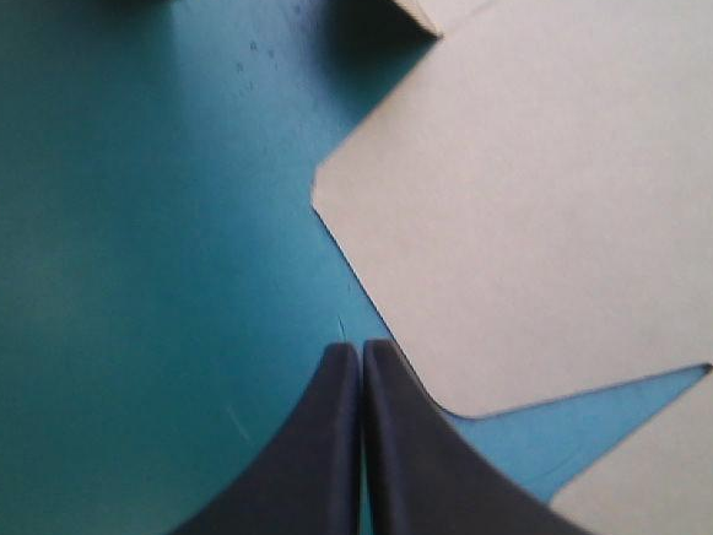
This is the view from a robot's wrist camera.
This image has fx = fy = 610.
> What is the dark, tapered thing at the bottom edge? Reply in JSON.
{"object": "gripper fingers"}
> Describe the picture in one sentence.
A dark two-fingered gripper is over a teal-blue surface with flat, pale beige pieces lying on it to the right.
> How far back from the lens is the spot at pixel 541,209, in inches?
The estimated depth of the spot at pixel 541,209 from the camera is 10.4 inches.
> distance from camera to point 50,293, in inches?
From where the picture was taken, point 50,293 is about 10.5 inches away.
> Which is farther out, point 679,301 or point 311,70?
Checking point 679,301 against point 311,70, the farther from the camera turns out to be point 311,70.
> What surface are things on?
A smooth teal-blue surface
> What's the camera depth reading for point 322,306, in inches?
The z-distance from the camera to point 322,306 is 10.1 inches.
